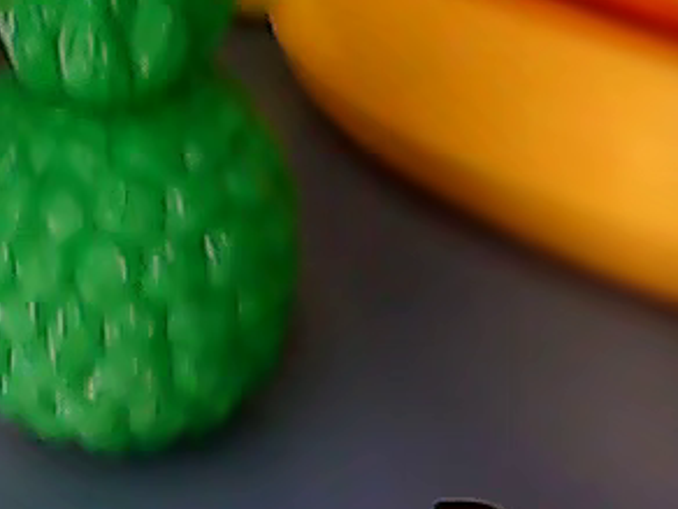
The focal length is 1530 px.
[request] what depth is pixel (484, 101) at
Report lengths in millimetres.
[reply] 203 mm
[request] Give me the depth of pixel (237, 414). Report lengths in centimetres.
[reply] 18.7 cm
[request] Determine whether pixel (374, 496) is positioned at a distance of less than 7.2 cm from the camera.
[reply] no
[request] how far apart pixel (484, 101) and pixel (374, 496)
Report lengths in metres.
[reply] 0.058 m
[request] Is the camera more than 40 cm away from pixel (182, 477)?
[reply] no
